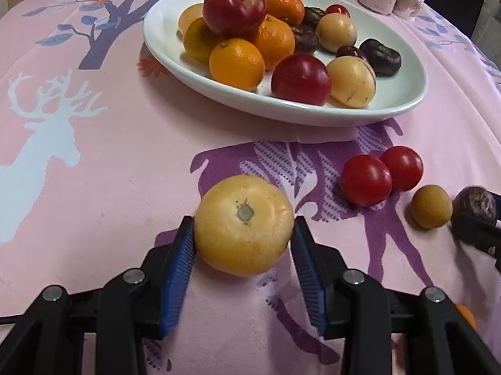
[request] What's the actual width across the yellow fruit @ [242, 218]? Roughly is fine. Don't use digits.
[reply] Four centimetres.
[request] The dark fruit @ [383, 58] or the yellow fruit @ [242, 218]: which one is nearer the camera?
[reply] The yellow fruit.
